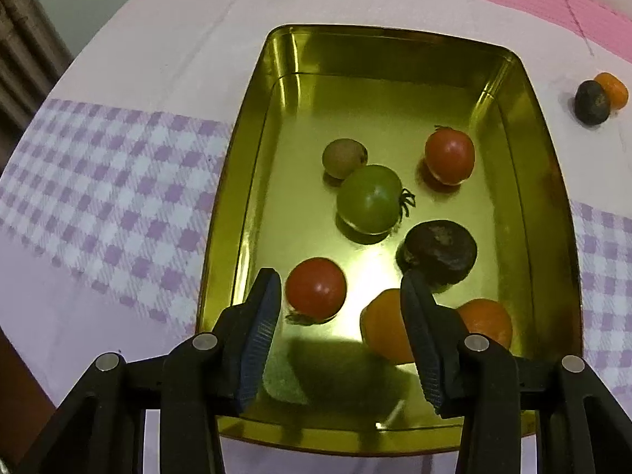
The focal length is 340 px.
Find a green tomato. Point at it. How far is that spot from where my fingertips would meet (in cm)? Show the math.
Where the fingertips would meet: pixel (337, 276), depth ≈ 13.1 cm
Green tomato: pixel (369, 199), depth ≈ 16.9 cm
Ahead = object depth - fingertip depth = 16.9 - 13.1 = 3.8 cm
Right of the fingertips ≈ 1.6 cm
Down from the fingertips ≈ -2.9 cm
Total distance = sqrt(ahead^2 + right^2 + down^2) = sqrt(3.8^2 + 1.6^2 + (-2.9)^2) = 5.0 cm
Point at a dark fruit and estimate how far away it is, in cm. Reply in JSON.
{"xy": [441, 252], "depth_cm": 15.8}
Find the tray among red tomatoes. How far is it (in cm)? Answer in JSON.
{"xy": [386, 114], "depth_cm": 22.9}
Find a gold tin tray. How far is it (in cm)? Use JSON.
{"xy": [249, 168], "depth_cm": 19.3}
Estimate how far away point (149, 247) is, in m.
0.183
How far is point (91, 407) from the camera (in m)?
0.049
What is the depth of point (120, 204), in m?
0.196
